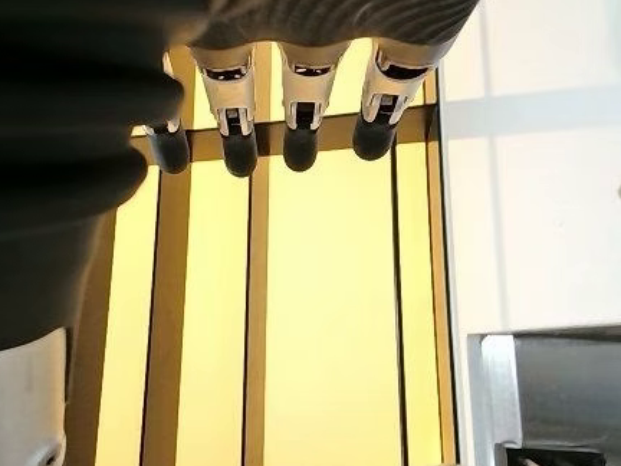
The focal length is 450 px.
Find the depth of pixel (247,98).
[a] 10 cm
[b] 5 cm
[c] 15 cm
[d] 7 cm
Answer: [c] 15 cm
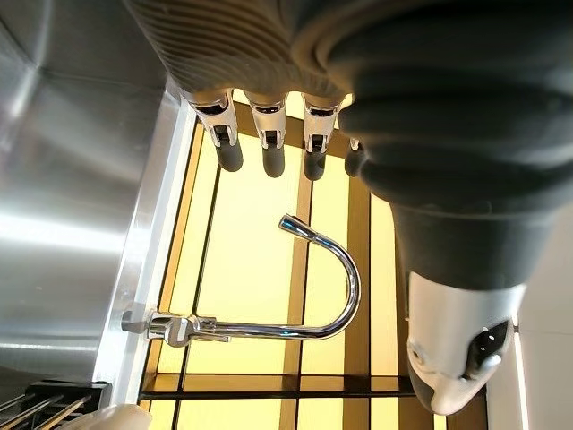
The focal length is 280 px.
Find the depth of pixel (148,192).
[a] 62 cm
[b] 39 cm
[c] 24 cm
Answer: [b] 39 cm
